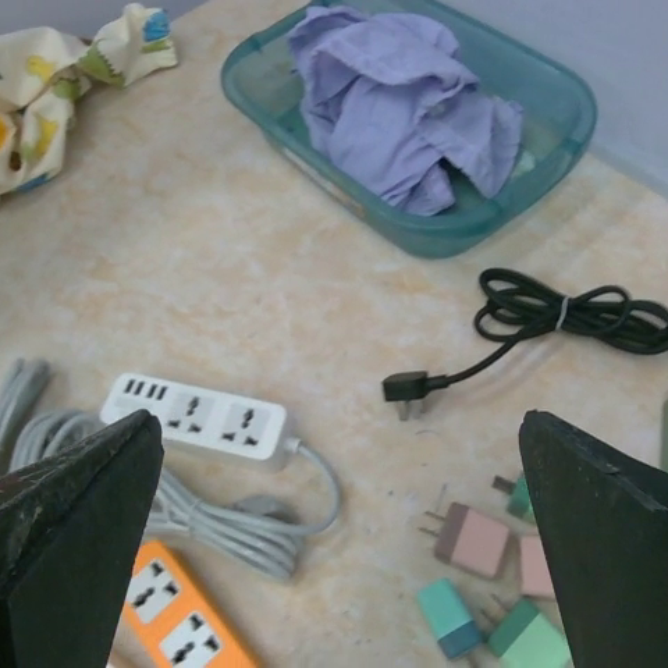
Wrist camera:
Distance from the end of the fingers to the plug at (471, 536), please. In centimetres, please. A rough figure will do.

Around 31 cm to the plug at (471, 536).

